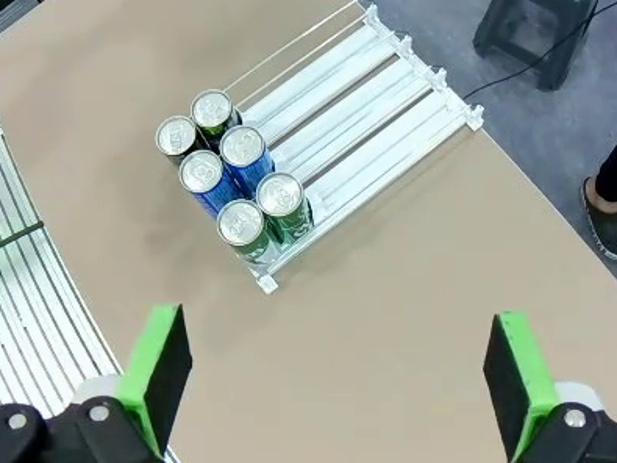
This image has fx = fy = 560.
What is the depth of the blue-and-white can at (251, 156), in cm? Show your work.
Actual size: about 4.8 cm
Edge pixels: (231, 169), (267, 147)
Size in pixels = sqrt((267 - 231)^2 + (169 - 147)^2) = 42 px
Depth = focal length * actual size / size in pixels = 560 * 4.8 / 42 = 64.0 cm
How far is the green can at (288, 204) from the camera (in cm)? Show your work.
Actual size: about 4.6 cm
Edge pixels: (267, 215), (305, 196)
Size in pixels = sqrt((305 - 267)^2 + (215 - 196)^2) = 42 px
Depth = focal length * actual size / size in pixels = 560 * 4.6 / 42 = 61.3 cm
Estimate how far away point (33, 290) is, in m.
0.868
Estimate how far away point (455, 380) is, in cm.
65.2
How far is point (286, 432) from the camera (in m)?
0.644
